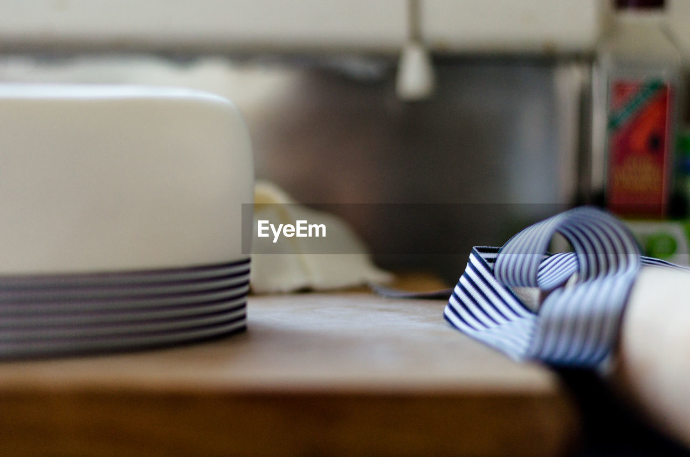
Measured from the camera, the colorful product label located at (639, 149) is 61 centimeters away.
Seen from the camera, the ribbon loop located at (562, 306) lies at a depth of 29 centimeters.
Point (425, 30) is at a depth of 61 centimeters.
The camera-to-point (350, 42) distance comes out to 61 centimeters.
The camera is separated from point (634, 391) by 28 centimeters.
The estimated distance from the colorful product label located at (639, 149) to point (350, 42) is 21 centimeters.
